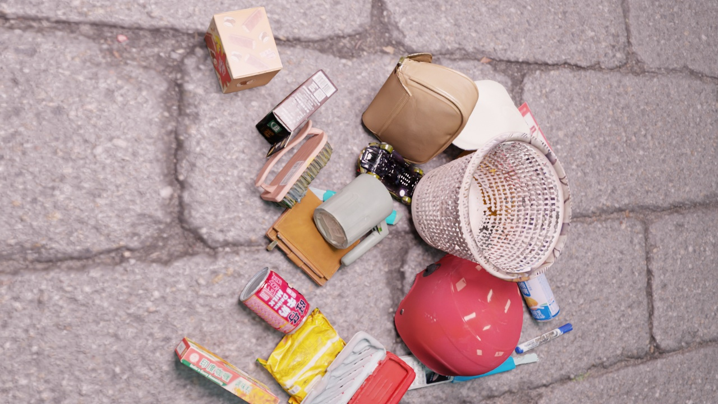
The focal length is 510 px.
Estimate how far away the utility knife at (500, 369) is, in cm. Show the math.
Edge pixels: (452, 382), (537, 354)
True span across the line of sight ≈ 17.1 cm
Span in the image = √((537 − 452)² + (382 − 354)²) = 89 px
Depth = focal length × true span / span in the image = 510 × 17.1 / 89 = 98.0 cm
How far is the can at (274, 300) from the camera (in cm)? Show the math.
Edge pixels: (249, 280), (302, 322)
True span across the line of sight ≈ 10.5 cm
Span in the image = √((302 − 249)² + (322 − 280)²) = 68 px
Depth = focal length × true span / span in the image = 510 × 10.5 / 68 = 78.8 cm
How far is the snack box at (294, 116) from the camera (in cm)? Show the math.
Edge pixels: (266, 155), (337, 87)
True span across the line of sight ≈ 15.1 cm
Span in the image = √((337 − 266)² + (155 − 87)²) = 98 px
Depth = focal length × true span / span in the image = 510 × 15.1 / 98 = 78.6 cm
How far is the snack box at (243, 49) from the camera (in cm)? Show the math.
Edge pixels: (230, 11), (253, 88)
True span across the line of sight ≈ 12.1 cm
Span in the image = √((253 − 230)² + (88 − 11)²) = 80 px
Depth = focal length × true span / span in the image = 510 × 12.1 / 80 = 77.1 cm
